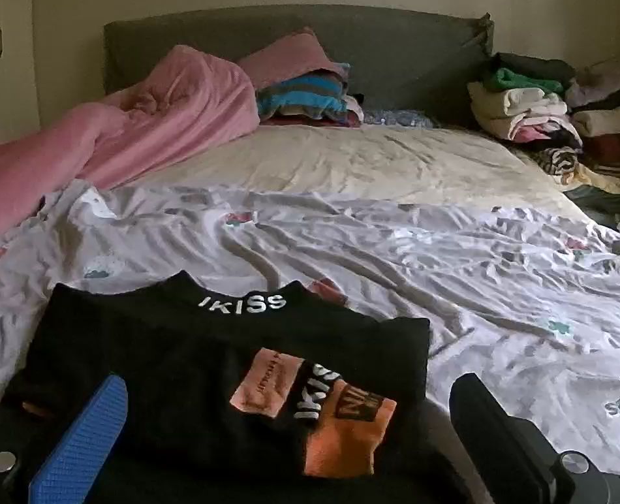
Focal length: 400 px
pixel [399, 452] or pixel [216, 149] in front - Pixel [399, 452]
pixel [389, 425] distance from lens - 27.4 centimeters
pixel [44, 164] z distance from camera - 68.7 centimeters
